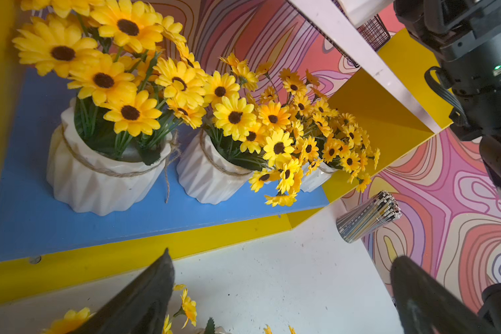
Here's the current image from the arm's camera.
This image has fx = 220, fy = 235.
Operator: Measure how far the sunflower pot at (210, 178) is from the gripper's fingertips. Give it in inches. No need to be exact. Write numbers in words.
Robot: eight inches
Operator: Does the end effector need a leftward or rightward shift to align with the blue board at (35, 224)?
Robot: left
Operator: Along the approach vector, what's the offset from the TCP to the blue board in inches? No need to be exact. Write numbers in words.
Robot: three inches
